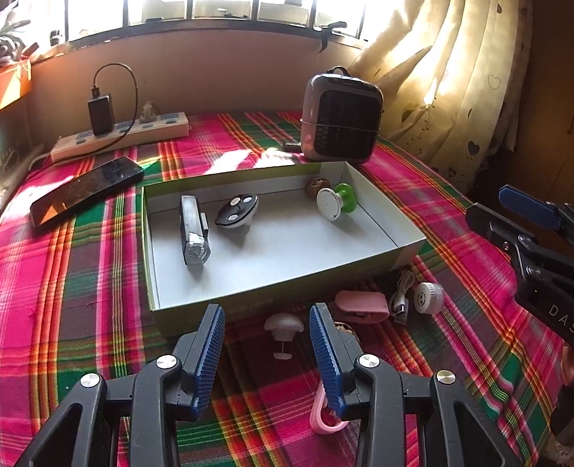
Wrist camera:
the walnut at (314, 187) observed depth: 291 millimeters
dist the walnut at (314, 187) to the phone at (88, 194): 266 millimeters
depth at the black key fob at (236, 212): 240 millimeters
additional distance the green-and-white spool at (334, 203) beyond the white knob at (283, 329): 106 millimeters
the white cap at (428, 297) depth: 195 millimeters
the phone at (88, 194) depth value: 243 millimeters
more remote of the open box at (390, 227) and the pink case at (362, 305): the open box
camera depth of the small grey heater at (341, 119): 338 millimeters
